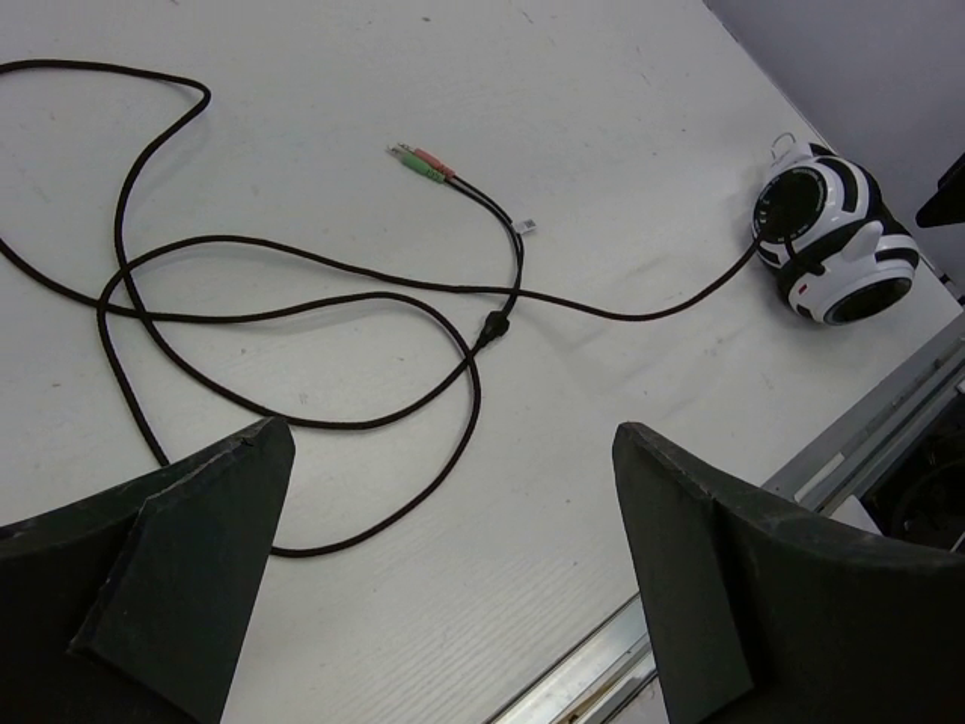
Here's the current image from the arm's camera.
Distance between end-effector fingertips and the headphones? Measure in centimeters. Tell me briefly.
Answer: From the fingertips, the distance to the headphones comes to 43.7 cm.
